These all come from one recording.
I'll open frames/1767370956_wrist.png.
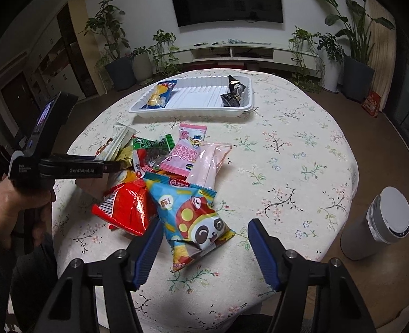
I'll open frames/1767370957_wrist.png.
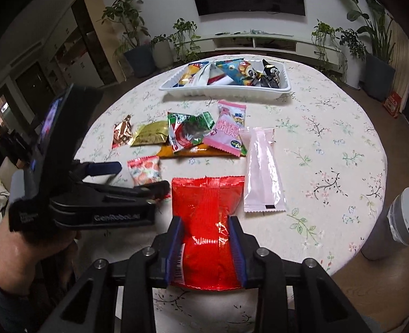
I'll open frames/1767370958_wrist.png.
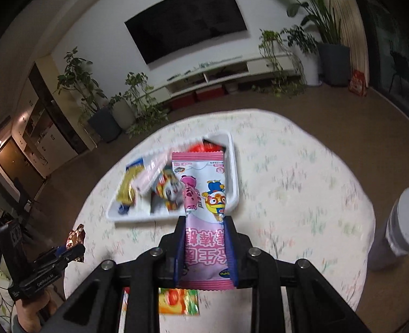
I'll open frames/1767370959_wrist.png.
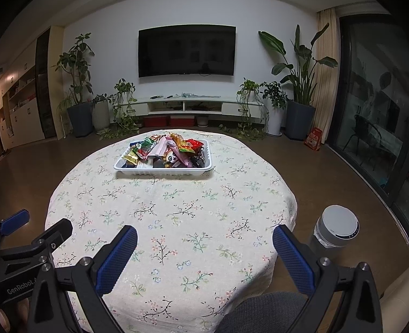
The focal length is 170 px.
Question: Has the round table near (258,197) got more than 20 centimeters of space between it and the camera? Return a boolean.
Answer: true

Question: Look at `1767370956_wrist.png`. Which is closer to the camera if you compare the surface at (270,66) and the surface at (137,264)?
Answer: the surface at (137,264)

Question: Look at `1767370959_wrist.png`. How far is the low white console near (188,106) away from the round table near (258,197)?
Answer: approximately 211.1 centimeters

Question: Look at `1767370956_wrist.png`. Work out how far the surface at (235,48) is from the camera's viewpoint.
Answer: approximately 170.4 centimeters

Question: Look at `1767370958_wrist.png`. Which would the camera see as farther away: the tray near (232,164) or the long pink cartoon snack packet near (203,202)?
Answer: the tray

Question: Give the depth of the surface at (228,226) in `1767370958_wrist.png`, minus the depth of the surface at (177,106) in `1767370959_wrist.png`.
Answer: -217.2 centimeters

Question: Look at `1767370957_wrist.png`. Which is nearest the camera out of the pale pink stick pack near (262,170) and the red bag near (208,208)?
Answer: the red bag

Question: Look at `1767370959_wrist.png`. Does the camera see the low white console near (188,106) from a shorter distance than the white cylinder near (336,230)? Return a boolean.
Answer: false

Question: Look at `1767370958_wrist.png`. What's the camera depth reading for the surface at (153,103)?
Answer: approximately 199.9 centimeters

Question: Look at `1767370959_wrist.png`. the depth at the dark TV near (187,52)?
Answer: approximately 188.5 centimeters

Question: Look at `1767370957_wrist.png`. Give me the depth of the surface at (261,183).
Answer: approximately 17.5 centimeters

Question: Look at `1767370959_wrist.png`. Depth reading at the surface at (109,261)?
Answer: approximately 6.6 centimeters

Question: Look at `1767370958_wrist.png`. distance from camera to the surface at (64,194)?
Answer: approximately 191.9 centimeters

